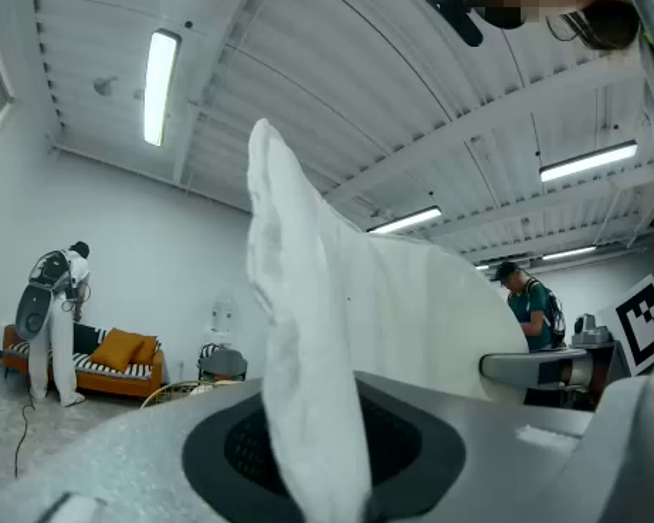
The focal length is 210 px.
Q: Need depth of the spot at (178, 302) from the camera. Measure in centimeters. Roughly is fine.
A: The depth is 239 centimeters.
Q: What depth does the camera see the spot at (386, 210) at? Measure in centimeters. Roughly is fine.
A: Its depth is about 278 centimeters.
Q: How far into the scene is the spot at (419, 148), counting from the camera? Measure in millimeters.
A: It's roughly 1926 millimeters from the lens.
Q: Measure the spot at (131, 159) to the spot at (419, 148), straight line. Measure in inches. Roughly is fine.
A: I get 138 inches.
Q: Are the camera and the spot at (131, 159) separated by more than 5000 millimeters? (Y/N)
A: N
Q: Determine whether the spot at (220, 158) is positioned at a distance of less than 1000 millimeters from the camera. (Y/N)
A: N
